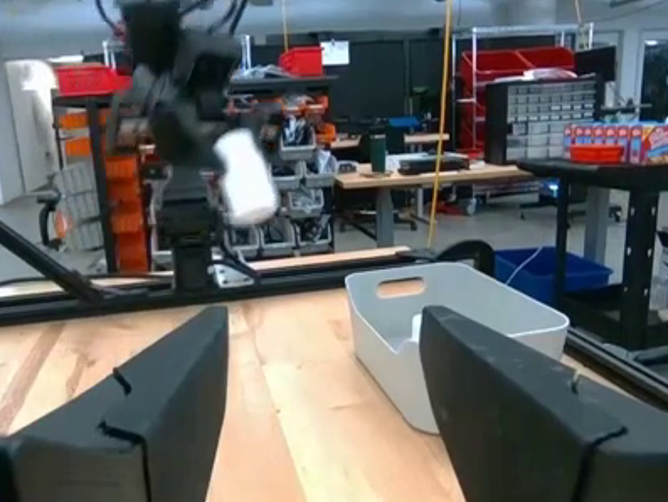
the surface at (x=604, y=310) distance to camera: 268.4 centimeters.
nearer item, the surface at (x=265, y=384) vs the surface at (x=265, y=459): The surface at (x=265, y=459).
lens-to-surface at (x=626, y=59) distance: 531.2 centimeters.
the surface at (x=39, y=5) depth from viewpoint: 454.8 centimeters.
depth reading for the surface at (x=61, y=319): 72.6 centimeters.
